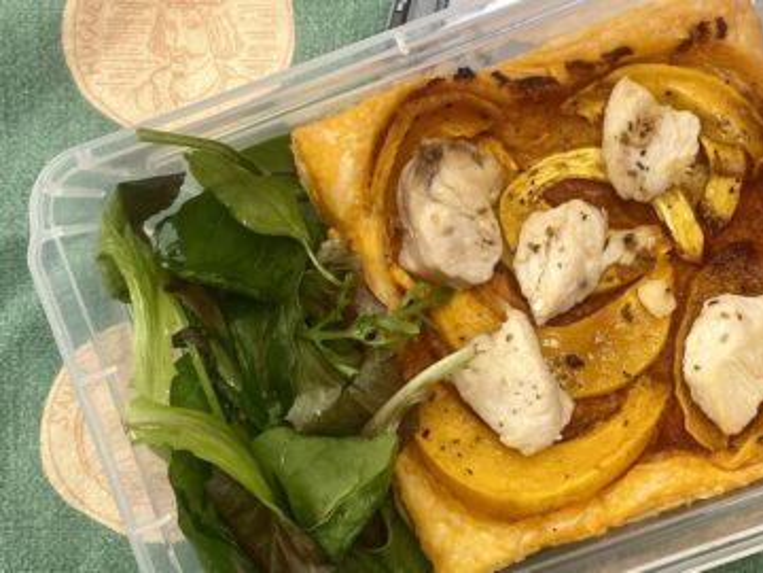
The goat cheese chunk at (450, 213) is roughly 2.0 centimetres across.
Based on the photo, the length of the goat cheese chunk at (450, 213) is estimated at 3.2 centimetres.
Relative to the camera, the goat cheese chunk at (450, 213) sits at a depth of 43.1 centimetres.
